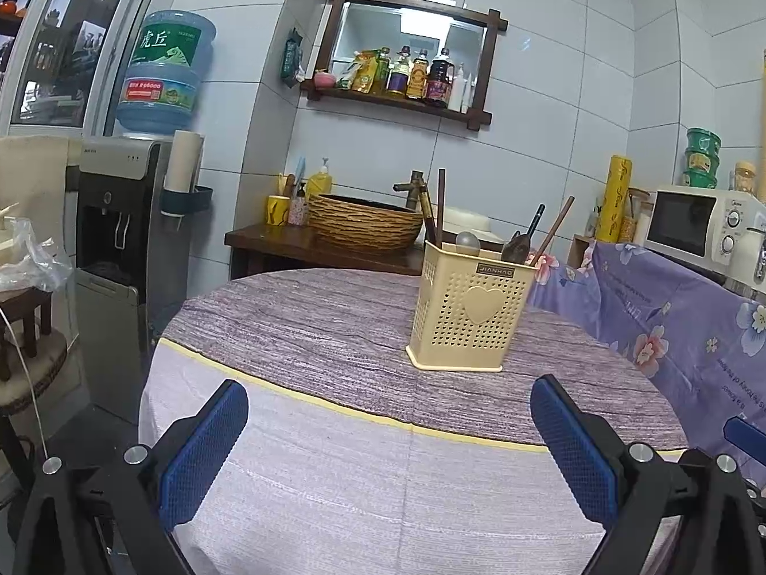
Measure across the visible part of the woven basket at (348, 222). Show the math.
Real span ≈ 14.5 cm
Opposite edges: (360, 249), (367, 200)
Span in the image = √((367 - 360)² + (249 - 200)²) = 49 px
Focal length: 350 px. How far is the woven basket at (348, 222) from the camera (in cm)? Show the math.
Depth = focal length × real span / span in the image = 350 × 14.5 / 49 = 103.6 cm
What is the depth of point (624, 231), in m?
1.156
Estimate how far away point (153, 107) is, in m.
0.739
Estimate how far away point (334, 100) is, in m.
1.306
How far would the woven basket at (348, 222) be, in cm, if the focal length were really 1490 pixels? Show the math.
Depth = focal length × real span / span in the image = 1490 × 14.5 / 49 = 440.9 cm
